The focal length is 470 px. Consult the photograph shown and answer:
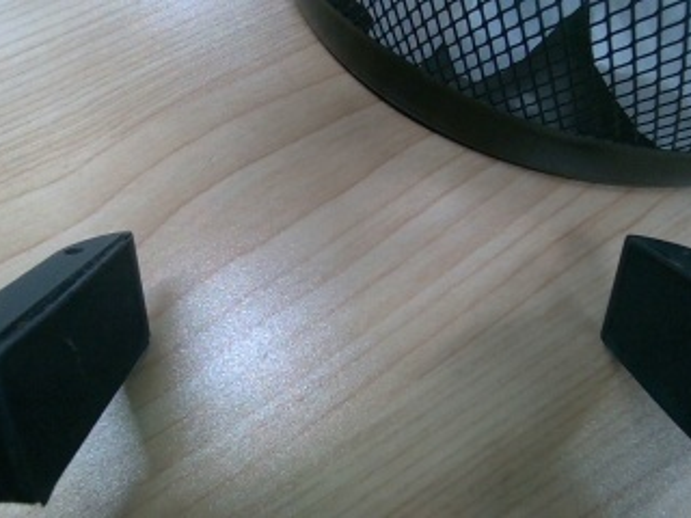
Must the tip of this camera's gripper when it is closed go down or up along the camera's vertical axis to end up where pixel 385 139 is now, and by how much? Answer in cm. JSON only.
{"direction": "up", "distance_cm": 3.6}

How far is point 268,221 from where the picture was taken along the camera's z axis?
0.122 metres

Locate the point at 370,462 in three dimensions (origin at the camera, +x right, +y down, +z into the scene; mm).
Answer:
(5, 44, 101)

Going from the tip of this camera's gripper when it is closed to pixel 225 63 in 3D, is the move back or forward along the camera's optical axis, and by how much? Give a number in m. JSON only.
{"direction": "forward", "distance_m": 0.030}

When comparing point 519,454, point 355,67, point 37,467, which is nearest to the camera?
point 37,467

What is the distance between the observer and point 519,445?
0.336ft

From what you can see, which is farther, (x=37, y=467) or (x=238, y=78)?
(x=238, y=78)

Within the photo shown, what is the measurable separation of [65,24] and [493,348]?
159mm

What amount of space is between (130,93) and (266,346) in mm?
86

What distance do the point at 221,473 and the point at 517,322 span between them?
2.97 inches

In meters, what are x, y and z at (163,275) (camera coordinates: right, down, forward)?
(-0.045, 0.004, 0.116)

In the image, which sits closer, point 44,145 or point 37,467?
point 37,467

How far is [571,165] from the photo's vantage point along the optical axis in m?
0.121

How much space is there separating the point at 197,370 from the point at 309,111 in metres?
0.077

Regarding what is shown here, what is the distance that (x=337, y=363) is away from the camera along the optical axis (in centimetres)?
10.8

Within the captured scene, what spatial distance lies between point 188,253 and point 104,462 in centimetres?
5.0

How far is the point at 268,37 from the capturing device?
0.145m

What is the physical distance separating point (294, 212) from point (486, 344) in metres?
0.058

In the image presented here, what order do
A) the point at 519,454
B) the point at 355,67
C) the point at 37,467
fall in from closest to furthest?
the point at 37,467 → the point at 519,454 → the point at 355,67

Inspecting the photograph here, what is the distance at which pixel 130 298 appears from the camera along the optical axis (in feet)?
0.273

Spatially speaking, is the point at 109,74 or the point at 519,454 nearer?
the point at 519,454

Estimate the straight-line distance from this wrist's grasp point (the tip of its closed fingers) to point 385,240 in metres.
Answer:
0.011

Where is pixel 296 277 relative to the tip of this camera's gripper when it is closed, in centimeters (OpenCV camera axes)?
(-2.2, 0.3, 0.5)

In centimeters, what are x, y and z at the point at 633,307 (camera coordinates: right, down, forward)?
(5.2, 0.9, 8.5)

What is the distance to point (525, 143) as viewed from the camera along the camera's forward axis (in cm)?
12.0

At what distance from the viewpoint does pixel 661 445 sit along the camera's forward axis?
0.103 metres

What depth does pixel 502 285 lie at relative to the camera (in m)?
0.116
